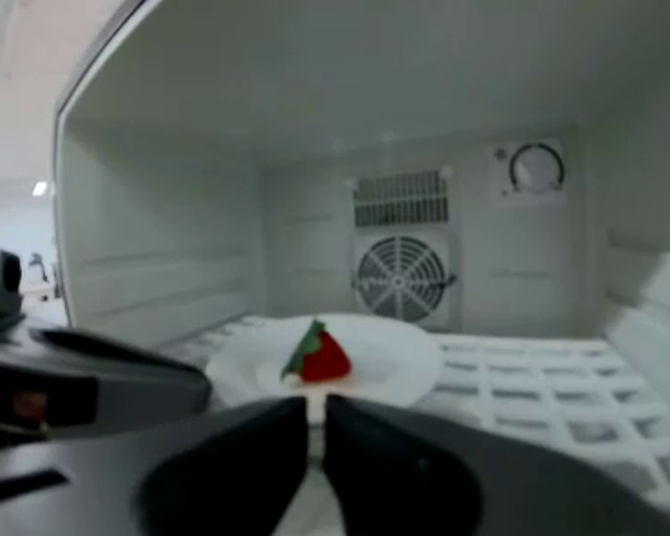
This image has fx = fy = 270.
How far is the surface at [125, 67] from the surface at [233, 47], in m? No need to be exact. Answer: I get 0.06 m.
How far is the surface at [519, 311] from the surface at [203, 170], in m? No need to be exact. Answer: I get 0.32 m.
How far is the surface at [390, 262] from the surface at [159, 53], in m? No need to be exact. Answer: I get 0.22 m.
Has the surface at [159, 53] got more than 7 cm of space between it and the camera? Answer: Yes
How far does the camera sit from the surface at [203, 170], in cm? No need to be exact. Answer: Roughly 24 cm.
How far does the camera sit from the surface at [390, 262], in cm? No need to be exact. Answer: About 24 cm from the camera.
